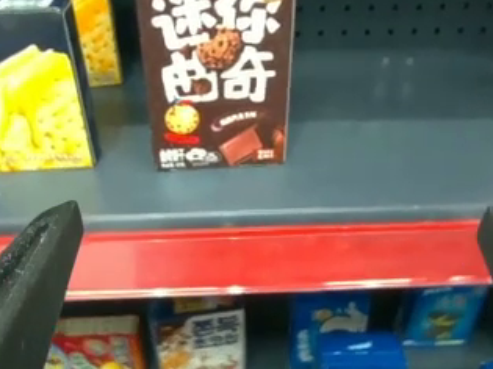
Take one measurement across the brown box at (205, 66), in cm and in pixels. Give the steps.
Physical size ≈ 8.5 cm
Opposite edges: (144, 66), (290, 66)
Size in pixels = 290 − 144 = 146 px
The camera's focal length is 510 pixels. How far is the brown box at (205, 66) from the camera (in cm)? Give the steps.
Depth = focal length × physical size / size in pixels = 510 × 8.5 / 146 = 29.7 cm
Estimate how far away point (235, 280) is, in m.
0.30
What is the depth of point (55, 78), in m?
0.29
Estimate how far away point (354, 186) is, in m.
0.32
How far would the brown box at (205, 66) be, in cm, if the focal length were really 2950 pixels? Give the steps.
Depth = focal length × physical size / size in pixels = 2950 × 8.5 / 146 = 171.7 cm
